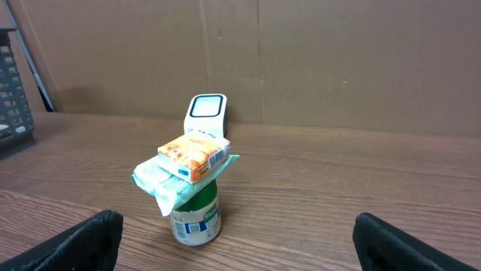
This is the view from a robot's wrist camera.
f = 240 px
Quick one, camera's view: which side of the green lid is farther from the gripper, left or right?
left
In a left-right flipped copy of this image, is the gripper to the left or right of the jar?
left
